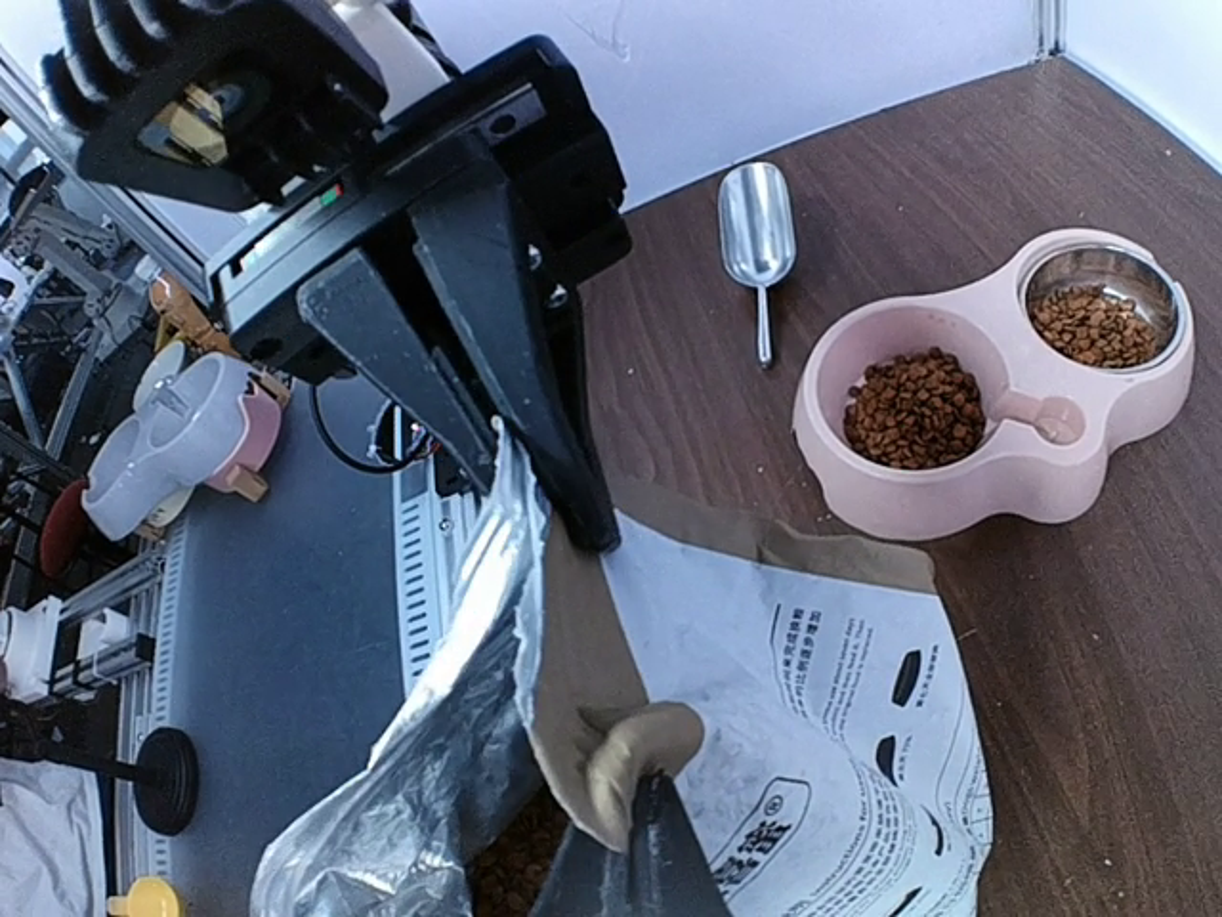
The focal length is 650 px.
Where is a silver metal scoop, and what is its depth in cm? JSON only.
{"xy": [757, 214], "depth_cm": 47.3}
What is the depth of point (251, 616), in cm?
54.2
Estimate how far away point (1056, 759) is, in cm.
27.0
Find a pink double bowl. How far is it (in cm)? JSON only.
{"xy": [1058, 411], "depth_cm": 32.0}
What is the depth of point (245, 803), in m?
0.439
